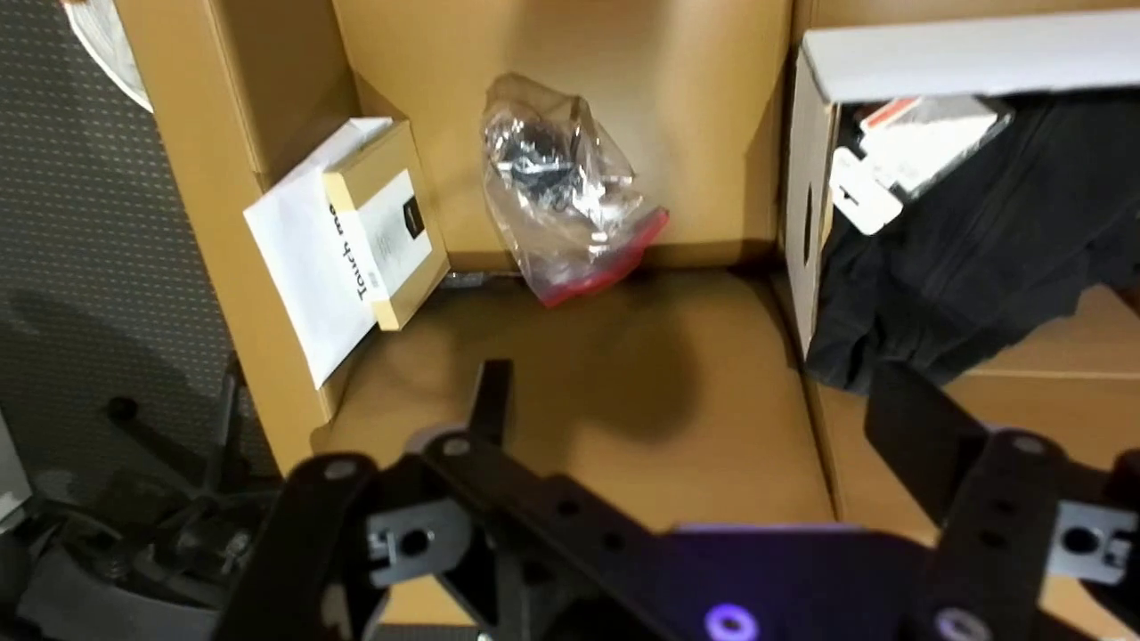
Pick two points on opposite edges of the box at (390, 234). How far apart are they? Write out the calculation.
Real span ≈ 22.1 cm
Edges: (364, 147), (414, 312)
Span in the image = √((414 - 364)² + (312 - 147)²) = 172 px
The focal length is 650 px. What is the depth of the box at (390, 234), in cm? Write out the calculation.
Distance = focal length · real span / span in the image = 650 · 22.1 / 172 = 83.5 cm
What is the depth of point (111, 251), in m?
1.54
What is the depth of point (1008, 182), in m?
0.64
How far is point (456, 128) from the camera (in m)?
0.88
